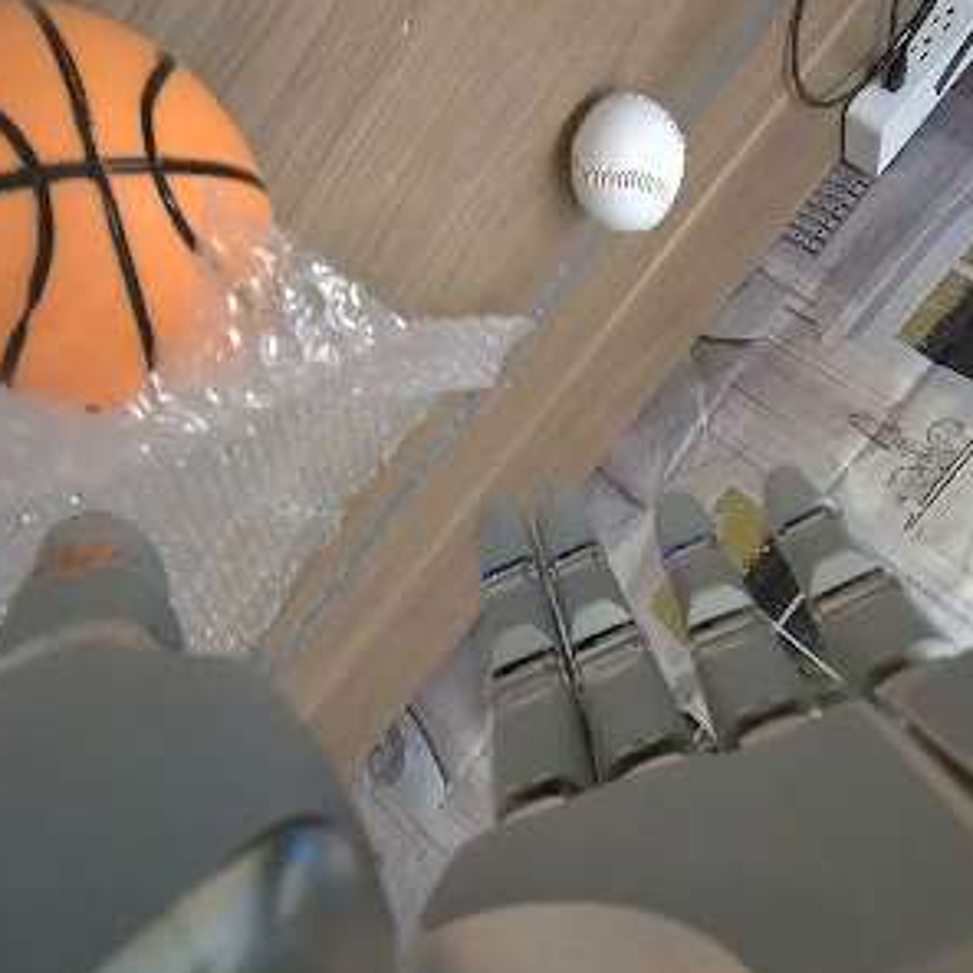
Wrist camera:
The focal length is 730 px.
- will need to grip the white baseball at (x=629, y=159), how wide is it
(in millimetres)
- 74 millimetres
- Say the depth of the white baseball at (x=629, y=159). (in millimetres)
- 450 millimetres
- Along the viewing direction, how far away is the white power strip at (x=915, y=64)? (in millimetres)
- 681 millimetres
- Kindly provide the distance between the white power strip at (x=915, y=64) and the white baseball at (x=629, y=159). (in millimetres)
- 420 millimetres
